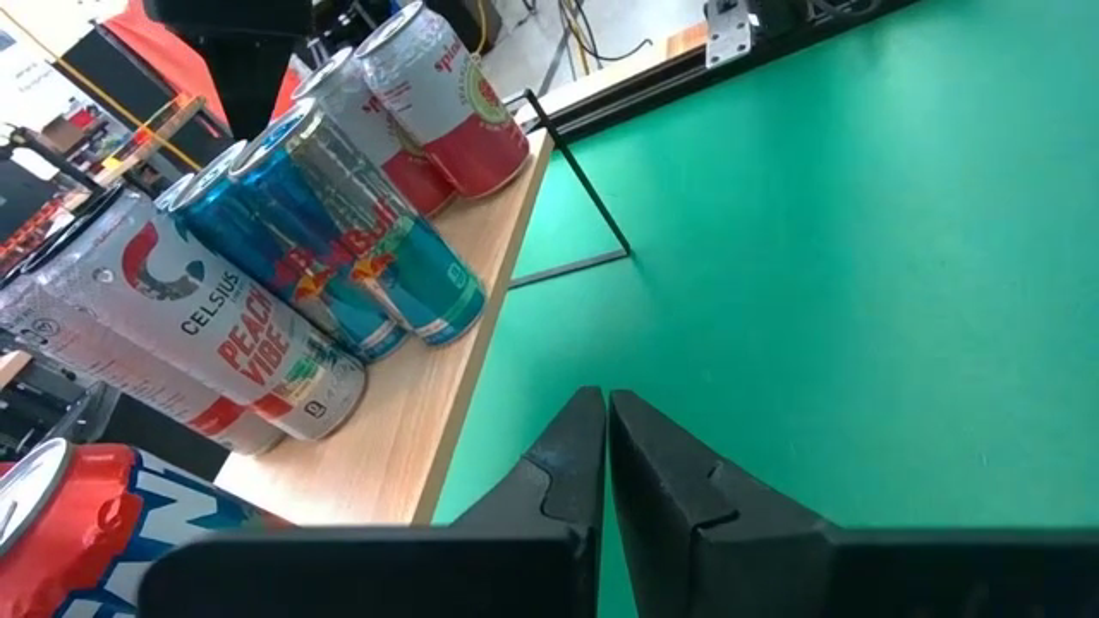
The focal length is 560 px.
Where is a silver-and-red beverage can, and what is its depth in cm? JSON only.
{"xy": [124, 266], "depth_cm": 23.6}
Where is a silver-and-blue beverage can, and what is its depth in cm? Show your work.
Position in the image: (321, 198)
Edge pixels: (259, 138), (452, 340)
Size in pixels = √((452 - 259)² + (340 - 138)²) = 279 px
True size ≈ 13.5 cm
Depth = focal length · true size / size in pixels = 560 · 13.5 / 279 = 27.1 cm
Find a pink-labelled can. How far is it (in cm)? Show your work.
Position in the image: (430, 84)
Edge pixels: (410, 133), (479, 73)
Size in pixels = √((479 - 410)² + (133 - 73)²) = 91 px
True size ≈ 5.9 cm
Depth = focal length · true size / size in pixels = 560 · 5.9 / 91 = 36.3 cm
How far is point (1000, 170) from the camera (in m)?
0.371
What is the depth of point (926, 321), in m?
0.336
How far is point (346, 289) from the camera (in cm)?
29.8
